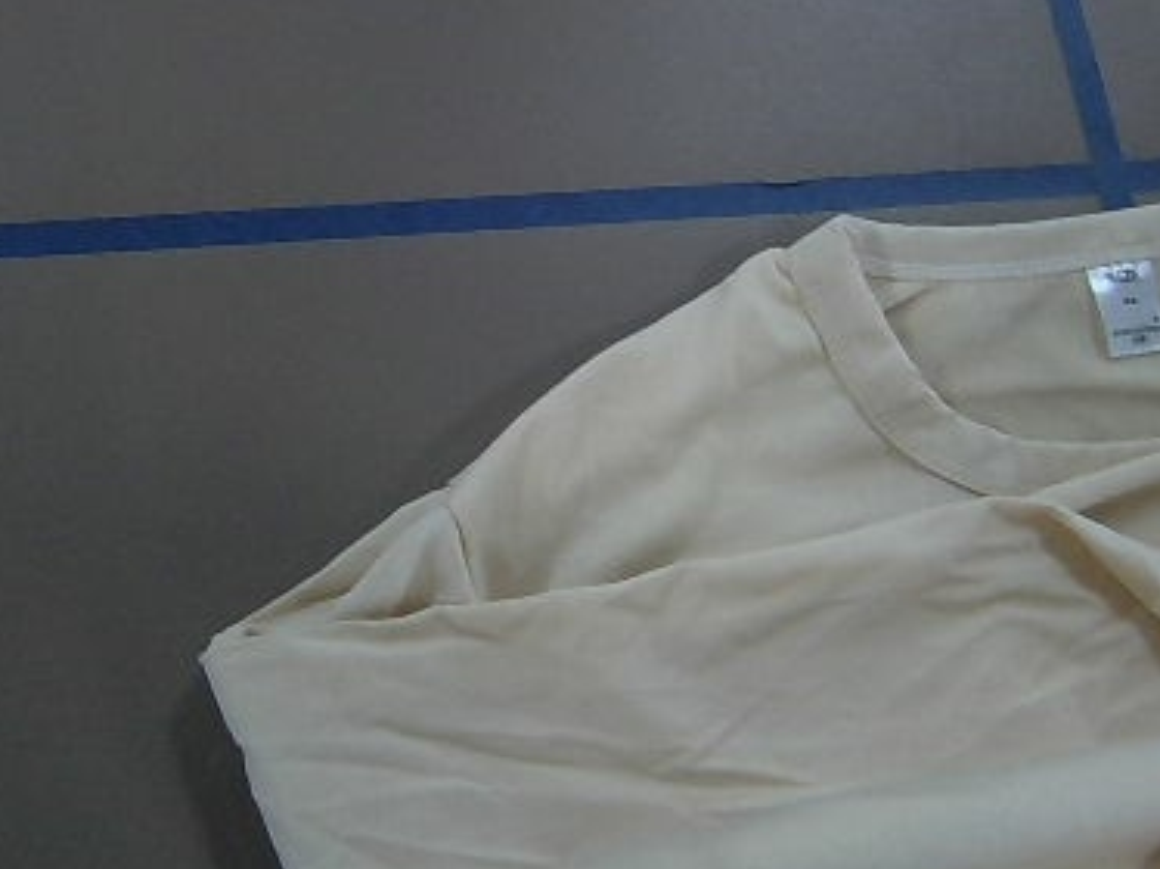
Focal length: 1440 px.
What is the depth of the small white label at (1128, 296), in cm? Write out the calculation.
True size ≈ 2.5 cm
Endpoints: (1120, 263), (1144, 353)
Size in the image = √((1144 - 1120)² + (353 - 263)²) = 93 px
Distance = focal length · true size / size in the image = 1440 · 2.5 / 93 = 38.7 cm
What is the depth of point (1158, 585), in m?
0.366
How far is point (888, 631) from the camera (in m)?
0.357
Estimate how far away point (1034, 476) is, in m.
0.380
